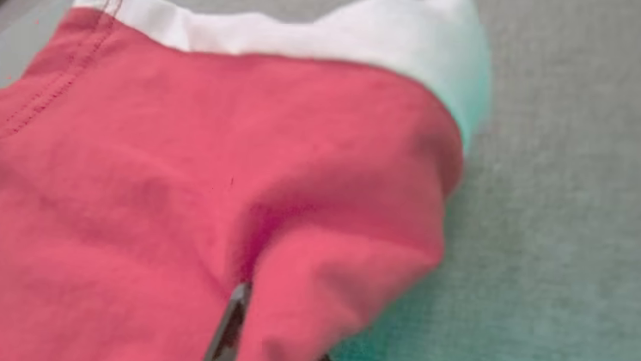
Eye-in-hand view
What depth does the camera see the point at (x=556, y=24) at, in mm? Depth: 166 millimetres.
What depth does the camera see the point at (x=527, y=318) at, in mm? Depth: 104 millimetres.
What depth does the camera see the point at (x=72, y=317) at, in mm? Depth: 91 millimetres.
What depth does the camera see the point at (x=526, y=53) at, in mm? Depth: 160 millimetres.
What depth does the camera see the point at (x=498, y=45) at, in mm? Depth: 166 millimetres.
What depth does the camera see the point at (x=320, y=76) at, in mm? Depth: 126 millimetres.
